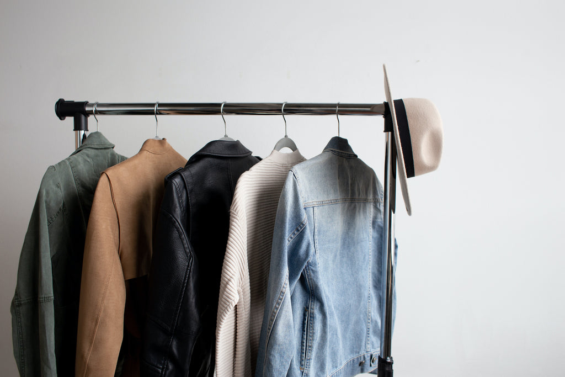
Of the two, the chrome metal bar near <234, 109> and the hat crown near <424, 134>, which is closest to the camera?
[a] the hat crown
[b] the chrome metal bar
a
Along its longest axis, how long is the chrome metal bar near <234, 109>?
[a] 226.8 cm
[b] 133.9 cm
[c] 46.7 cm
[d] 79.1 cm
d
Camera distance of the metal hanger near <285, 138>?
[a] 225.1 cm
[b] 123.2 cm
b
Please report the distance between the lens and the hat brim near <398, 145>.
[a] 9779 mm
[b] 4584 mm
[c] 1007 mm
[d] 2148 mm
c
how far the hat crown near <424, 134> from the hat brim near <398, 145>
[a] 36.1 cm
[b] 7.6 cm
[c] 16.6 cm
b
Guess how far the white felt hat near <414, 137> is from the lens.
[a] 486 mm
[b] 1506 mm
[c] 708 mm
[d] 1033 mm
d
